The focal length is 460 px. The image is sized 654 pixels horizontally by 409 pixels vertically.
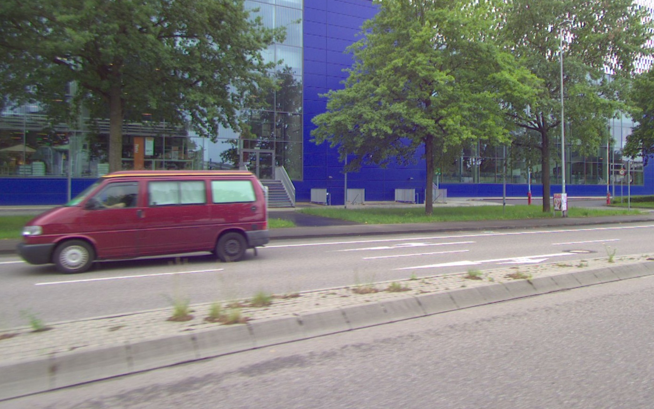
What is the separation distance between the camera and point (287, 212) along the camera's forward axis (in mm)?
10882

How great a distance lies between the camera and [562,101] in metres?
24.7

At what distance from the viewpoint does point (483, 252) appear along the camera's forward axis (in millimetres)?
9983

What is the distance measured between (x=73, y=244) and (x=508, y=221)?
16.3 meters

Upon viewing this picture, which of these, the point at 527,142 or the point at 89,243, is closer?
the point at 89,243

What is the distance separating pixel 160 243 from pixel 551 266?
7346 millimetres

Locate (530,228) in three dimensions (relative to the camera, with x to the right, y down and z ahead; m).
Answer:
(7.50, 0.86, 16.63)

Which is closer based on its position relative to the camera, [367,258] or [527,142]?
[367,258]

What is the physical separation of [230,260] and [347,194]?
95.1 feet

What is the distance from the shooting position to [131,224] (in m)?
9.43

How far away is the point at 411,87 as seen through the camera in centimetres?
2180

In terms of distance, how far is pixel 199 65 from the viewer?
61.6ft

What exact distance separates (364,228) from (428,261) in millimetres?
8088

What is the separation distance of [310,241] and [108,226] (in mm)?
5401

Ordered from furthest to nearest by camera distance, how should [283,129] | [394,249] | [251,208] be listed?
[283,129], [394,249], [251,208]

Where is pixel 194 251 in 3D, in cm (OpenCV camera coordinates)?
(-315, 107, 1150)

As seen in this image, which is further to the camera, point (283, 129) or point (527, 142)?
point (283, 129)

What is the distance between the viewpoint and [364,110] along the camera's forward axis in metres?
22.3

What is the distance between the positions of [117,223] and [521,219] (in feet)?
55.3

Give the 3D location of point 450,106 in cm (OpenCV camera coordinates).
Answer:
(591, -453, 2162)

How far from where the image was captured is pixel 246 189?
1043 centimetres

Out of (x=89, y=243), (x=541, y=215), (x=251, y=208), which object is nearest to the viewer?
(x=89, y=243)

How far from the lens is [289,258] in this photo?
31.7 ft
